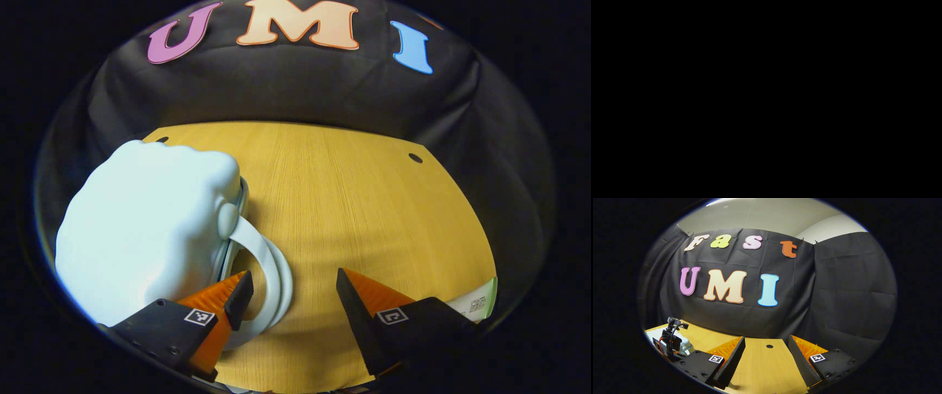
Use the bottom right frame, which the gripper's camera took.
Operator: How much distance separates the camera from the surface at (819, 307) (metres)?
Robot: 0.747 metres
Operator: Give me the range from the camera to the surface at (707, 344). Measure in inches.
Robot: 15.9 inches
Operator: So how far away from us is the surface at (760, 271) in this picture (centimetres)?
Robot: 73.3 centimetres
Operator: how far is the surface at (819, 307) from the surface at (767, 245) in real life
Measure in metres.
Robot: 0.877 metres
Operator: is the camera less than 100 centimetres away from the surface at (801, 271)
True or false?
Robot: true
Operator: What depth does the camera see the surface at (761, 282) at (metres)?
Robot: 0.728 metres
